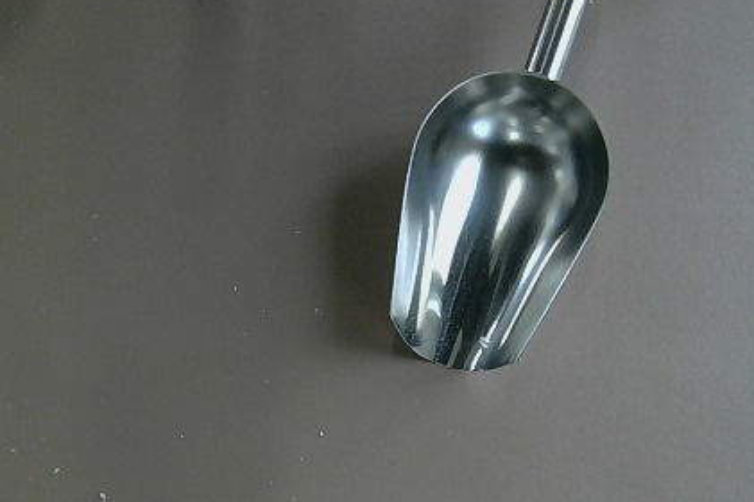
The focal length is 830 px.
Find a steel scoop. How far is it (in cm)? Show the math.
Pixel: (493, 230)
Edges: (424, 122), (606, 148)
Span in pixels = sqrt((606 - 424)**2 + (148 - 122)**2) = 184 px
Physical span ~ 8.8 cm
Distance = focal length * physical span / span in pixels = 830 * 8.8 / 184 = 39.7 cm
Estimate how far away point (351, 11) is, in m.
0.446
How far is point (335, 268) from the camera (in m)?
0.430
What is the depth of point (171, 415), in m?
0.420
